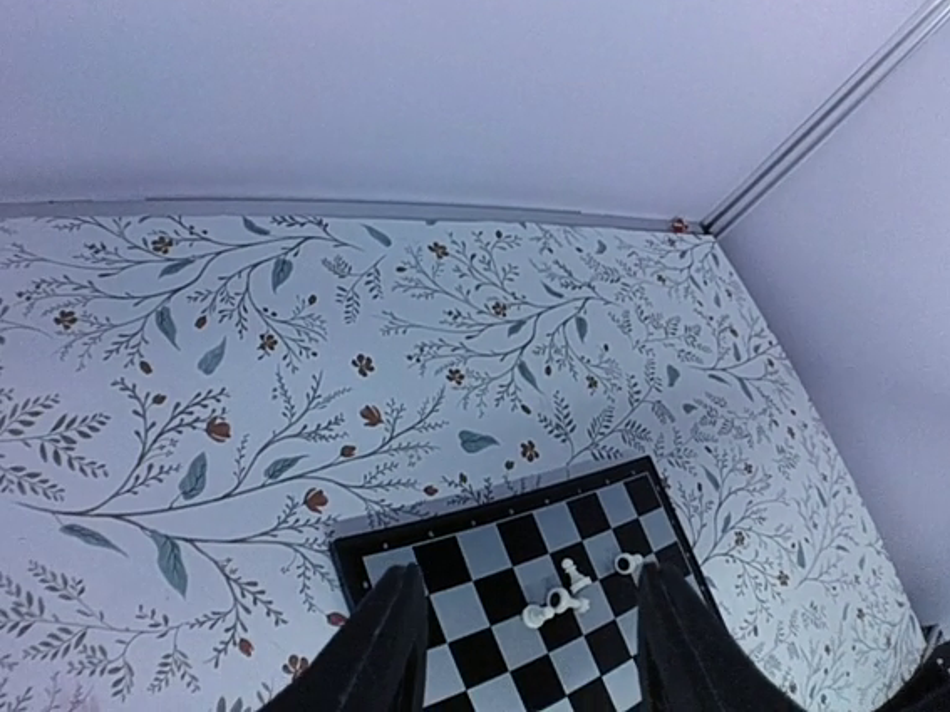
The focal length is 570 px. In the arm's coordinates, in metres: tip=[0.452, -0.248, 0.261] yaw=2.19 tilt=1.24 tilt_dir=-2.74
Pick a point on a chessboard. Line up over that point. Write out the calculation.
Chessboard: at (490, 560)
Going straight down, the gripper lands at: (289, 659)
Gap right in the picture ≈ 0.114 m
Gap up in the picture ≈ 0.082 m
Picture right, in the arm's axes = (cos(yaw), sin(yaw)) = (cos(2.19), sin(2.19)) = (-0.580, 0.814)
Picture up, in the arm's axes = (-sin(yaw), cos(yaw)) = (-0.814, -0.580)
Move = gap right · picture right + gap up · picture up = 0.114 · (-0.580, 0.814) + 0.082 · (-0.814, -0.580) = (-0.133, 0.045) m
Target = tip + move = (0.452, -0.248) + (-0.133, 0.045) = (0.319, -0.203) m
Distance to move = √((-0.133)² + 0.045²) = 0.140 m
Lined up before the move (within 0.02 m)? 0.140 ≥ 0.02, so no
